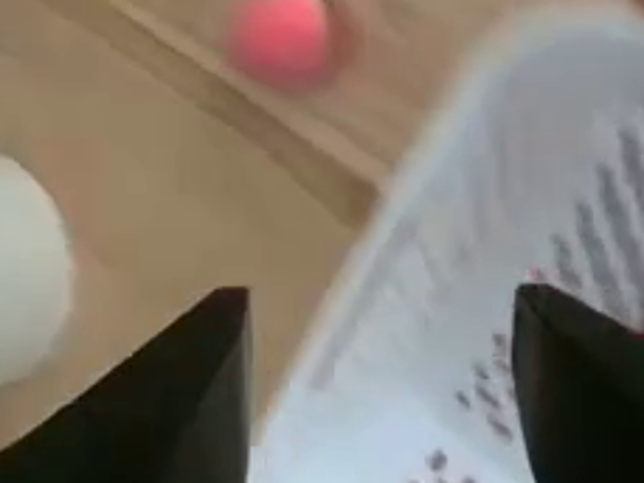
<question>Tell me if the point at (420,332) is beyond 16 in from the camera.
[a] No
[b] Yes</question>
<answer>[a] No</answer>
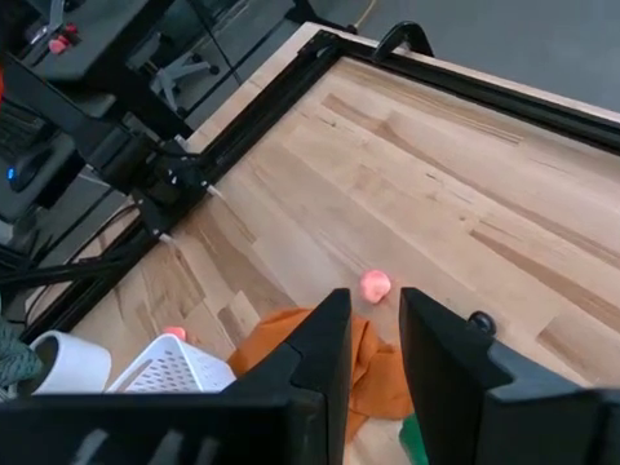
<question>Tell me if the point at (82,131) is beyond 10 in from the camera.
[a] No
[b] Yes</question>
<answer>[b] Yes</answer>
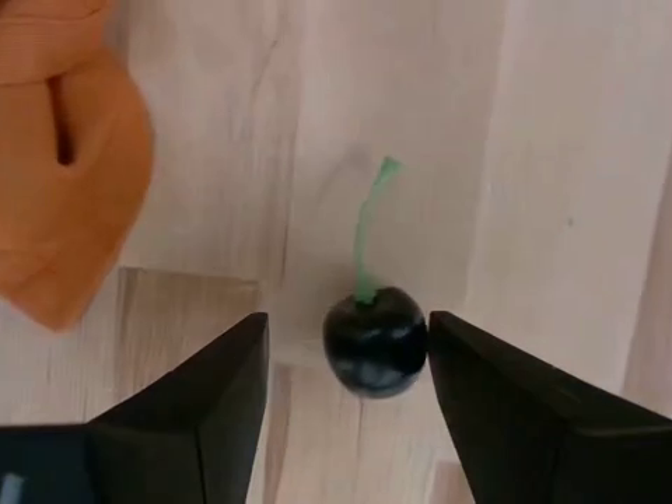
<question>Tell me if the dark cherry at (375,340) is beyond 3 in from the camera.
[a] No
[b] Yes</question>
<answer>[b] Yes</answer>
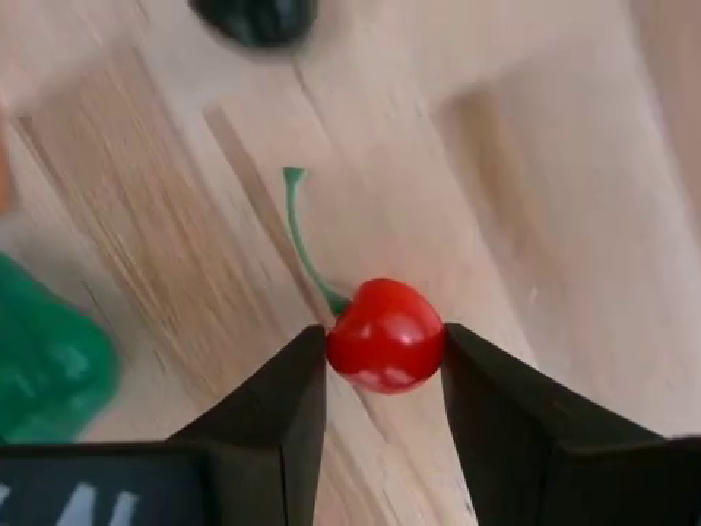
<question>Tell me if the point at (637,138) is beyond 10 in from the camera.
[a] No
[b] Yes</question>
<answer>[a] No</answer>
